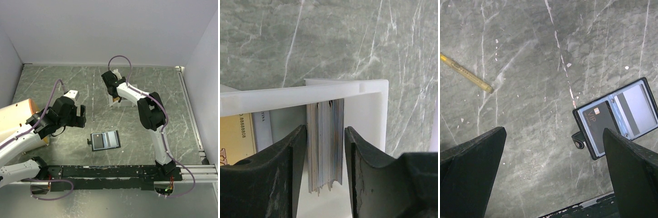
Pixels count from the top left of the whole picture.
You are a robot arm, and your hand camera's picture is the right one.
The TCP must translate sideways to align with the holder at (640, 107), by fifteen centimetres right.
In this image, the dark VIP card at (599, 121) sits on the gripper's right.
